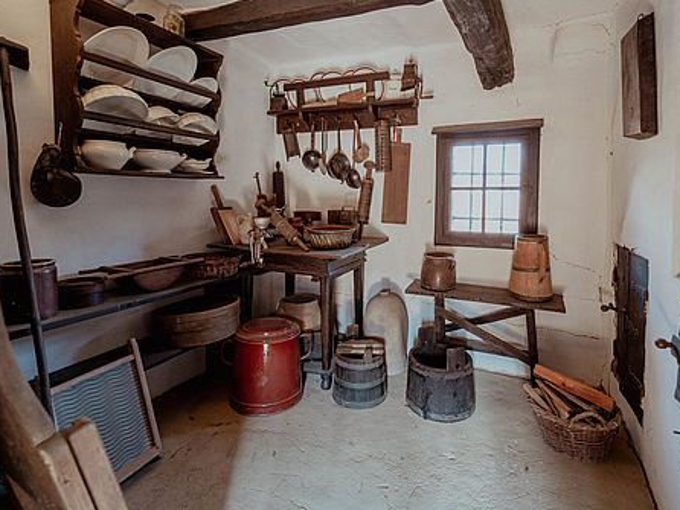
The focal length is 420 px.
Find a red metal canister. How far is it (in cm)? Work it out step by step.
Position in the image: (266, 366)
Edge pixels: (259, 413), (273, 317)
Size in the image = sqrt((273 - 259)**2 + (413 - 317)**2) = 97 px
True size ~ 50.3 cm
Depth = focal length * true size / size in the image = 420 * 50.3 / 97 = 217.8 cm
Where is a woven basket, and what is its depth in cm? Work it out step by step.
Position in the image: (577, 436)
Edge pixels: (537, 422), (612, 445)
Size in the image = sqrt((612 - 537)**2 + (445 - 422)**2) = 78 px
True size ~ 34.8 cm
Depth = focal length * true size / size in the image = 420 * 34.8 / 78 = 187.4 cm
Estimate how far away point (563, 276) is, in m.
2.51
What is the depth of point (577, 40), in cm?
242.1
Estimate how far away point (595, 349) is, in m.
2.44
